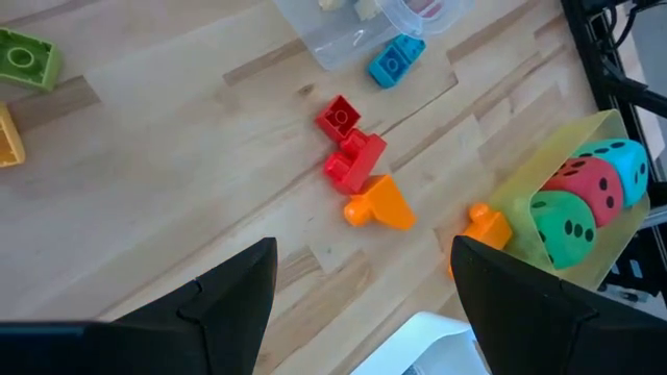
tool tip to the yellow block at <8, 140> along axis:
12.2 cm.
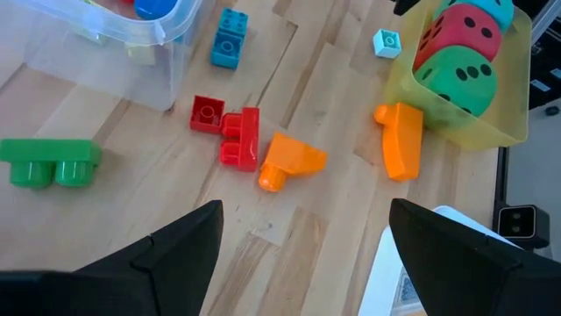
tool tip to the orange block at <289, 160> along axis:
18.5 cm.
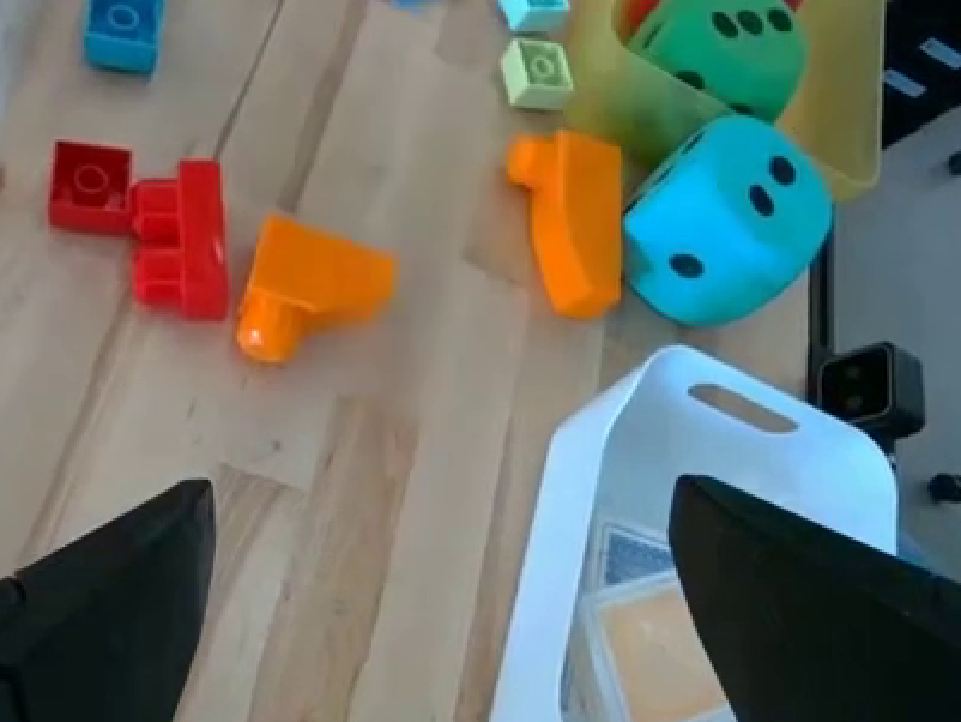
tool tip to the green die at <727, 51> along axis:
34.5 cm.
